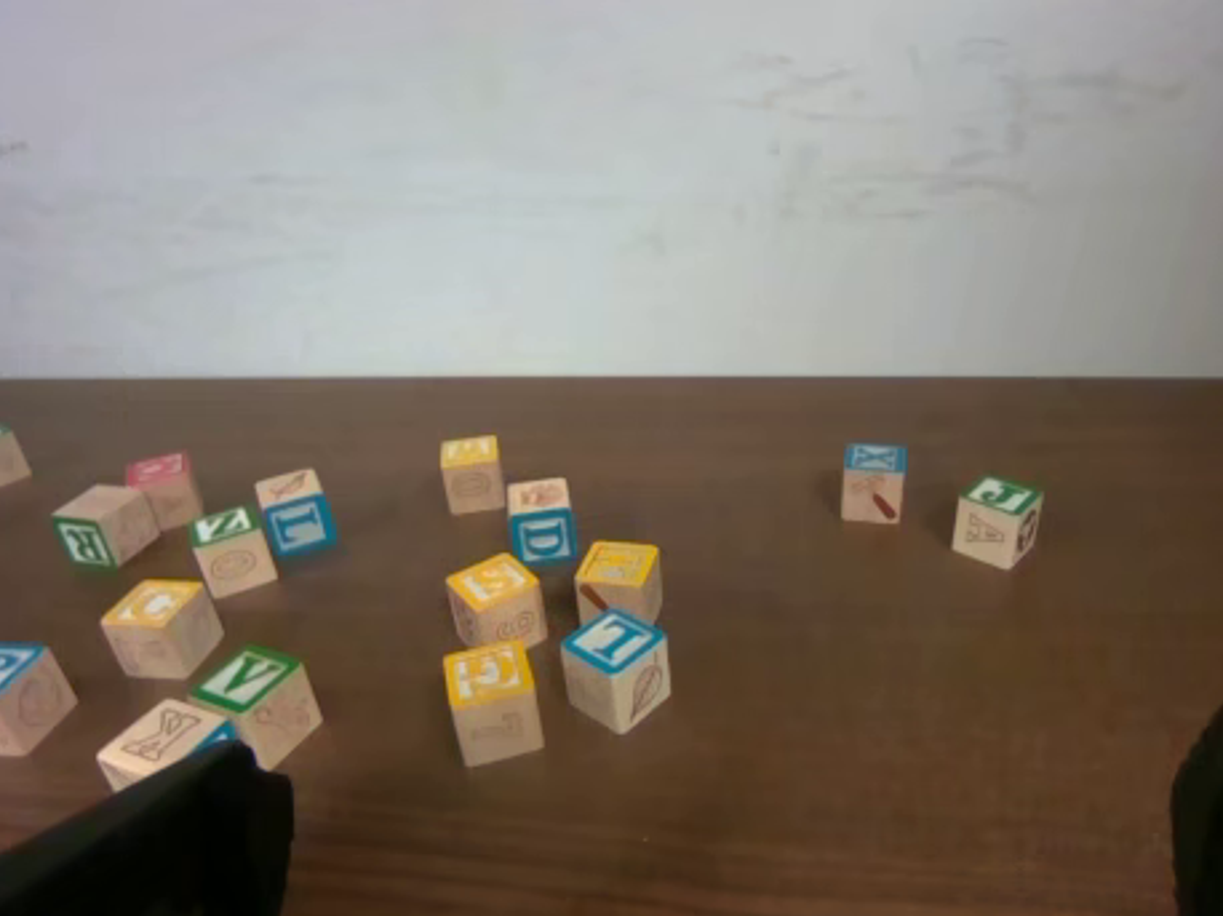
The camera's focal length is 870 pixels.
If the photo were rotated 180 degrees, which side of the cube near (615, 650) would the blue block near (300, 524) be on, right or left?
Answer:
Right
What sign is the blue block near (300, 524)'s horizontal offset from centre if rightward counts as positive, negative or positive?
Answer:
Negative
